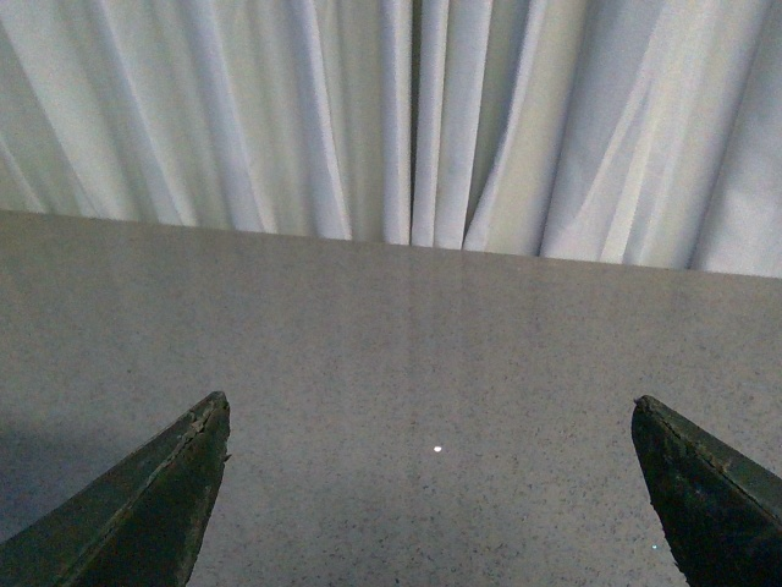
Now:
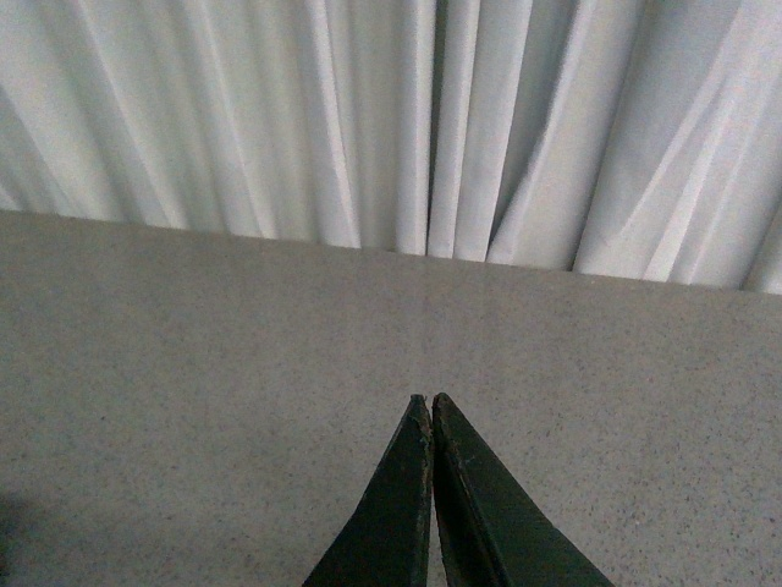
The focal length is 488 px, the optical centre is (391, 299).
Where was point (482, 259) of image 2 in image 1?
[458, 247]
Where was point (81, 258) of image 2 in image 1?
[101, 250]
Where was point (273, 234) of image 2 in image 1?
[274, 229]
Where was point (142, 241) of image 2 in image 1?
[156, 236]
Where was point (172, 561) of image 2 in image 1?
hidden
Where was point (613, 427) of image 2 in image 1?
[562, 373]
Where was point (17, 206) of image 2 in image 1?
[43, 208]
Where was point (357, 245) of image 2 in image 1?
[348, 237]
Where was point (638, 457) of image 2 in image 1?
[580, 395]
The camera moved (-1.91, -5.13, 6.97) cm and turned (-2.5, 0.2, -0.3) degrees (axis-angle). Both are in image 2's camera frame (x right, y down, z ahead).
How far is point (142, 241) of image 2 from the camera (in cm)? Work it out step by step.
In image 1: (156, 236)
Lens distortion: small
With the camera's turn undone = (156, 236) rotated by (2.5, -0.2, 0.3) degrees = (153, 213)
Parallax in y = 213 - 241 = -28 px
Pixels from centre = 213 - 299 = -86 px
Depth = (focal length · move down - pixels from centre · move ahead) / parallax = (488 · (-5.13) - (-86) · 6.97) / (-28) = (-2503.44 - (-599.42)) / (-28) = -1904.02 / (-28) = 68.0 cm
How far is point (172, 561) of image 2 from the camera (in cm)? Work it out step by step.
In image 1: hidden, so can't triangulate
Estimated depth ≈ 30.0 cm
